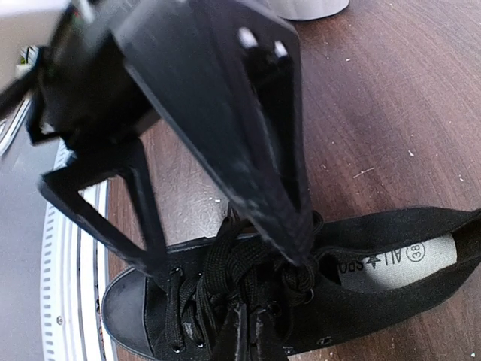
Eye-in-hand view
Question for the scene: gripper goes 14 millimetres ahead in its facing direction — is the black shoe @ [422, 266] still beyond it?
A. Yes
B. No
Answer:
A
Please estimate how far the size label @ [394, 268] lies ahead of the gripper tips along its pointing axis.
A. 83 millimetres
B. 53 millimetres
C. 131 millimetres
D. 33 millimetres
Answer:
D
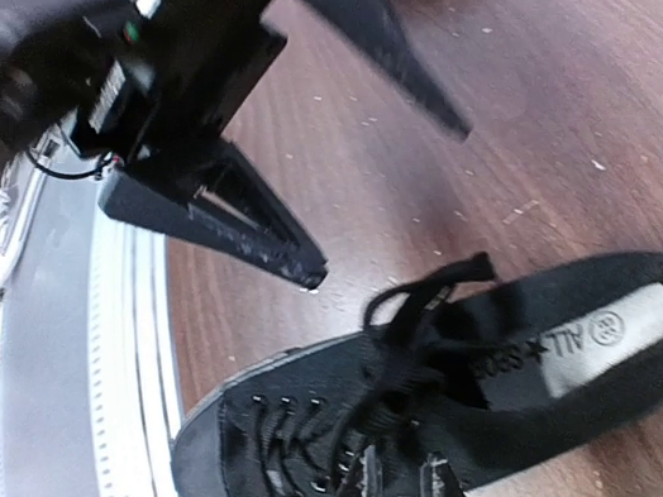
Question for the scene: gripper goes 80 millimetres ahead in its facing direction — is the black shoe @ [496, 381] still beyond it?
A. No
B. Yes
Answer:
A
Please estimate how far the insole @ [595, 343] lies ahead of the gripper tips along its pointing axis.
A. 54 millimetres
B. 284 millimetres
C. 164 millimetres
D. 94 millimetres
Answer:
A
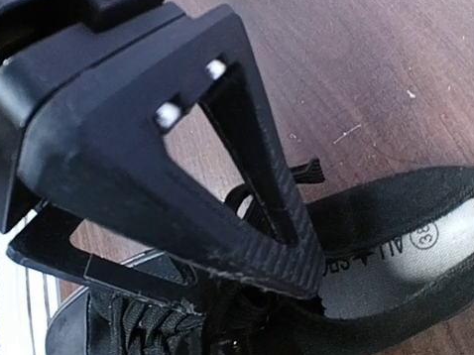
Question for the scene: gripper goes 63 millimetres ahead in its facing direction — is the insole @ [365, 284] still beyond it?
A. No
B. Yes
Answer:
A
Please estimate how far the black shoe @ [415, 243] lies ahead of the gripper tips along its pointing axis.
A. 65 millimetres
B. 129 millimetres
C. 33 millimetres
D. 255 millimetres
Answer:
C
